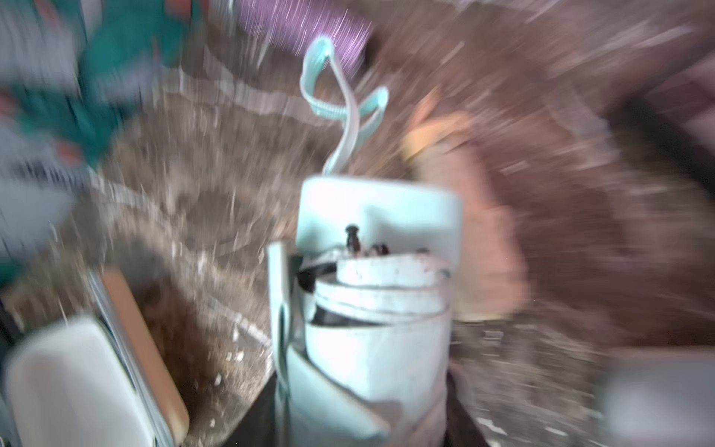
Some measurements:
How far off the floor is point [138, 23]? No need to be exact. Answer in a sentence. Its height is 2 inches.
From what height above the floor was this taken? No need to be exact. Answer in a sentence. The camera is at 10 inches.
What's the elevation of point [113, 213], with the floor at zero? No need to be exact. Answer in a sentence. It's 0 inches up.
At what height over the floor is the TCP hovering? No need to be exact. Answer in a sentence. I'd estimate 6 inches.
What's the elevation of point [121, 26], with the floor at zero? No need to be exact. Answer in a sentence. Its height is 2 inches.
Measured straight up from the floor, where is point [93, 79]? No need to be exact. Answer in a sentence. Its height is 2 inches.
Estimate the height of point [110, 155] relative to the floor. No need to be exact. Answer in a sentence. It's 0 inches up.
